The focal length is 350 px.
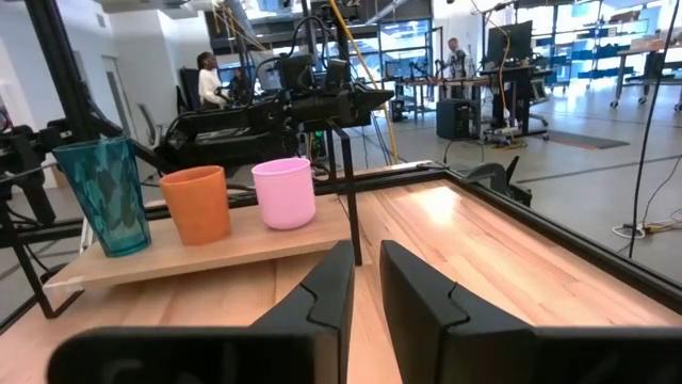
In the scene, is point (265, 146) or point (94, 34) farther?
point (94, 34)

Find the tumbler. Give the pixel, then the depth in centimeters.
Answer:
[107,197], 45.8 centimeters

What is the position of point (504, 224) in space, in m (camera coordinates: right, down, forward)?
(0.271, 0.050, 0.559)

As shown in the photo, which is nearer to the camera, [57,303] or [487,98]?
[57,303]

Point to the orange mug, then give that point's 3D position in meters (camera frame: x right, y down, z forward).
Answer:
(198, 203), at (-0.188, 0.012, 0.466)

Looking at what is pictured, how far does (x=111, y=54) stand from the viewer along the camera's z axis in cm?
495.2

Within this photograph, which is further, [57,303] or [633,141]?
[633,141]

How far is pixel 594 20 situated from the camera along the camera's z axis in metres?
4.438

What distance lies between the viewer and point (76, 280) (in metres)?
0.432

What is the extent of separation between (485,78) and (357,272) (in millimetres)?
4160

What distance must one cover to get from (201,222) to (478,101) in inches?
171.68

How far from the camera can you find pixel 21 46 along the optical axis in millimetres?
4184

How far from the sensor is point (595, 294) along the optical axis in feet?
1.214

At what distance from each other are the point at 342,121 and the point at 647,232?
83.58 inches

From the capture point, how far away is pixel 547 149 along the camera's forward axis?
3680mm

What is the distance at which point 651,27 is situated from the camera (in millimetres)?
4283

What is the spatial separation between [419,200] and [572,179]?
2.673 metres

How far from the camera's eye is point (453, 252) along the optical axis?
1.610 ft

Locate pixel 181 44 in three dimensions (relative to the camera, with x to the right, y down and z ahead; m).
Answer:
(-2.267, -2.169, 4.969)

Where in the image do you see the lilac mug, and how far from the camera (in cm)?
(286,192), 48.1 cm
